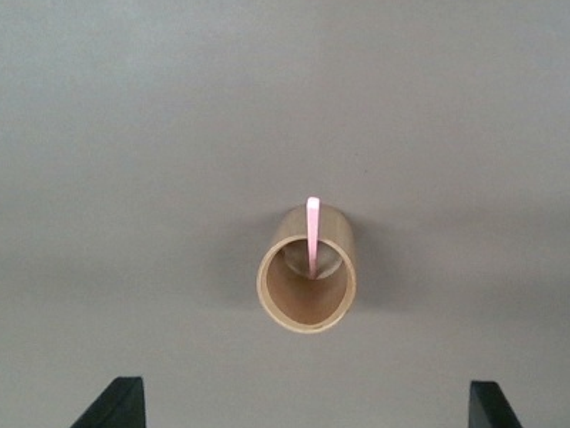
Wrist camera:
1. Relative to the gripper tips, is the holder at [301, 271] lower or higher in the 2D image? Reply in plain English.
The holder at [301, 271] is higher in the 2D image.
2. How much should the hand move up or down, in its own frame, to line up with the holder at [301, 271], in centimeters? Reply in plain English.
You'd move 6.5 cm down.
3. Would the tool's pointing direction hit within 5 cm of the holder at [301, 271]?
no
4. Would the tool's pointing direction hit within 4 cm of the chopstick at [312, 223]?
yes
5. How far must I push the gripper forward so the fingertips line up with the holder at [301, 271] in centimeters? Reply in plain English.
It's 38.4 cm.
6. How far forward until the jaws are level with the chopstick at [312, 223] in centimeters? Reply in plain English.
Approximately 31.4 cm.
